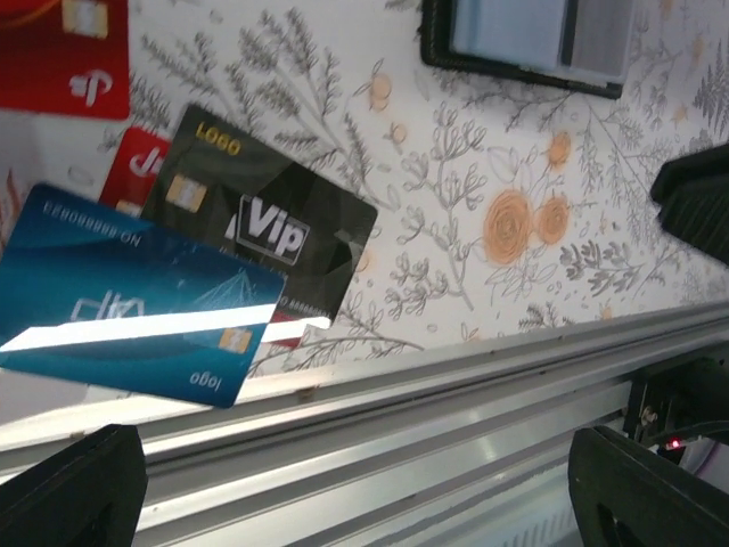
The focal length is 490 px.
Input: delta depth the surface at 333,522 vs the black VIP card at 256,223 (inches)? Tell me briefly.
Output: Just about 2.0 inches.
Input: How much further from the camera does the surface at 449,364 appear to be than the blue card at 121,296 (inches)? Tell me briefly.
Output: Depth difference is 4.1 inches.
Input: Measured from the camera, is the red card at 130,160 farther than the metal rail at 411,422? Reply YES or NO.
Output: NO
Input: i need the depth for the surface at 191,333
Report lengths in inches. Tell me briefly.
Output: I'd estimate 6.5 inches.
Input: At what distance from the camera does the surface at 589,125 appear (inches)? Tell me briefly.
Output: 11.2 inches.
Input: Find the distance between the surface at 703,381 and the camera. Report lengths in inches. Tell me briefly.
Output: Approximately 16.2 inches.
